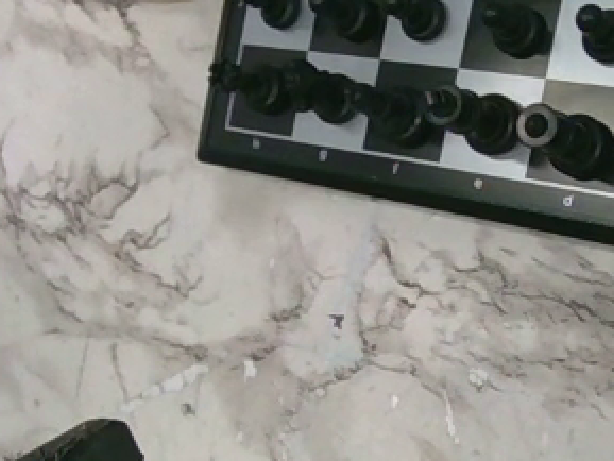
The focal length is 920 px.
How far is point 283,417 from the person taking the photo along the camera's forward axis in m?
0.363

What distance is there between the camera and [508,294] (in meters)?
0.309

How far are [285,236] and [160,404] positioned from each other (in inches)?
3.78

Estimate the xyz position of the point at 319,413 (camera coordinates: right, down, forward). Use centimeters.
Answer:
(0.5, 7.0, 35.3)

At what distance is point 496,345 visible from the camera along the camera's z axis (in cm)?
31.1

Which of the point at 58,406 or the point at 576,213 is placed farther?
the point at 58,406

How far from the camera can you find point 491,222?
31.5cm

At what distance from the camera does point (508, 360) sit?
1.008ft

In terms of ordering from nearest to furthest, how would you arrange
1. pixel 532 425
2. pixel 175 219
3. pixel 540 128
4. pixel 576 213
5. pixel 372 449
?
1. pixel 540 128
2. pixel 576 213
3. pixel 532 425
4. pixel 372 449
5. pixel 175 219

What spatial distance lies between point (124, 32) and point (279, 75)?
0.113m

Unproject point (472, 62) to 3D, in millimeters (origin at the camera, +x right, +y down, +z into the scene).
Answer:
(55, -55, 306)

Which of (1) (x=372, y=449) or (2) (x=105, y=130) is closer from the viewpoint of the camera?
(1) (x=372, y=449)

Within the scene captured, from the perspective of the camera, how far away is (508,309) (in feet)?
1.014

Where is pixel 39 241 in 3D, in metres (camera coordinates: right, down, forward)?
(-0.124, 0.006, 0.455)

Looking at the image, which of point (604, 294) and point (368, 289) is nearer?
point (604, 294)

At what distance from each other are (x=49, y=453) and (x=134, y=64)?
316 millimetres

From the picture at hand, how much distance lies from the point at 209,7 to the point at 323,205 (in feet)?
0.341

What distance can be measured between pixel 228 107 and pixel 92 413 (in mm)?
156

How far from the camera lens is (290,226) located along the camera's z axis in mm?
368

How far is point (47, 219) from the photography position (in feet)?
1.483

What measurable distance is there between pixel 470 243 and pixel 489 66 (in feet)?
0.198

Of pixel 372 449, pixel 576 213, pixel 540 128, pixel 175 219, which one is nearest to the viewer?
pixel 540 128

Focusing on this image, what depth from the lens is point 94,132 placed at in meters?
0.437
